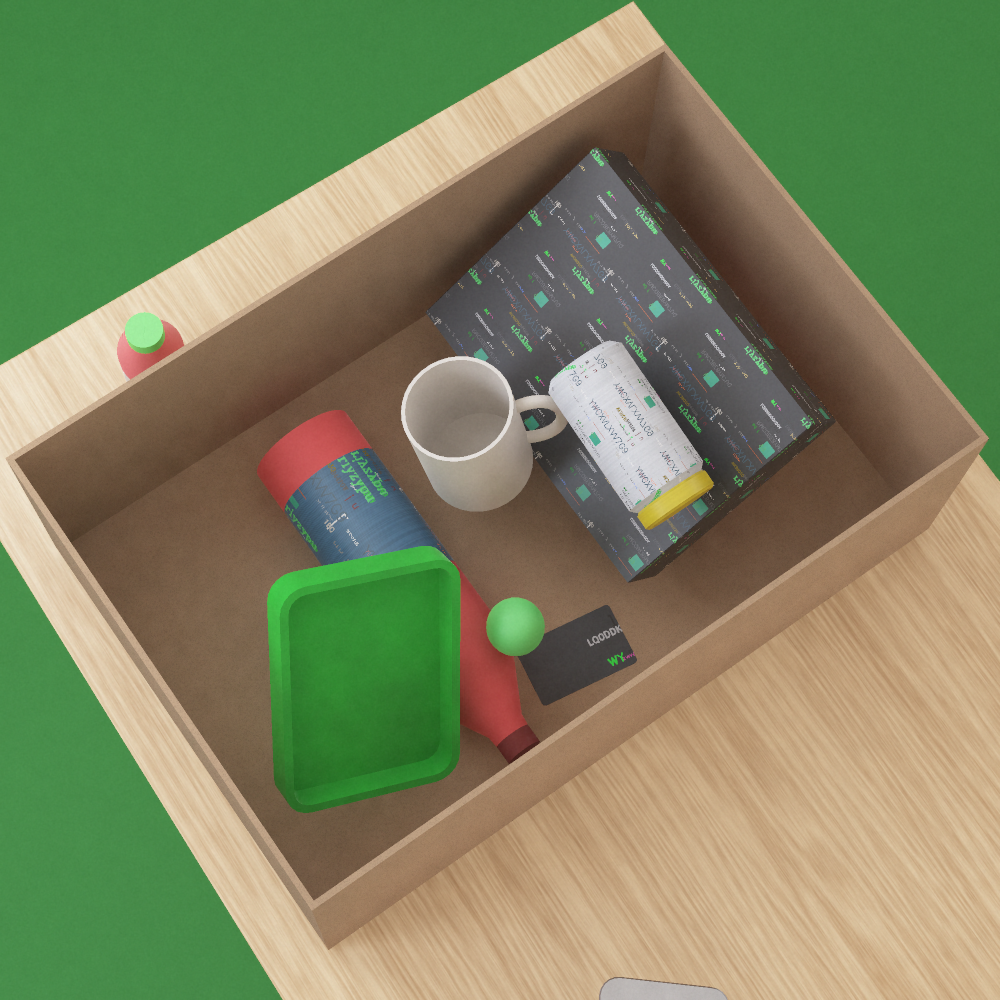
Distance between the ball located at (515, 626) and the box located at (668, 324) please
Options: 0.04 metres | 0.14 metres | 0.07 metres | 0.26 metres
Answer: 0.26 metres
What's the straight distance from the jar located at (630, 433) over to the card located at (577, 655)?
Options: 0.36 metres | 0.24 metres | 0.10 metres | 0.16 metres
Answer: 0.24 metres
Any idea how far the point at (992, 5) is from the point at (727, 256)?
Options: 1.38 metres | 2.26 metres
Answer: 1.38 metres
What is the depth value of the point at (898, 380)?
Options: 3.54 metres | 1.72 metres
Answer: 1.72 metres
Give the depth of the jar located at (630, 433) relative to the camera.
Options: 1.65 metres | 0.88 metres
Answer: 1.65 metres
Which one is deeper in the image, the point at (155, 804) or the card located at (577, 655)?
Options: the point at (155, 804) | the card located at (577, 655)
Answer: the point at (155, 804)
From the camera, how far is the point at (612, 807)?
Options: 1.77 metres | 0.91 metres
Answer: 1.77 metres
Which lies at a shorter distance from the camera: the point at (992, 5) or the point at (261, 759)?
Options: the point at (992, 5) | the point at (261, 759)
Answer: the point at (261, 759)
